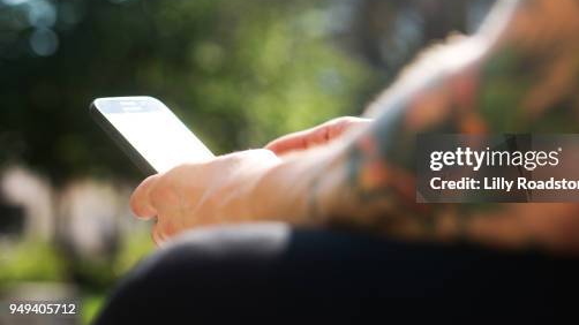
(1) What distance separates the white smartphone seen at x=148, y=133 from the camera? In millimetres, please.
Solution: 1097 millimetres, roughly.
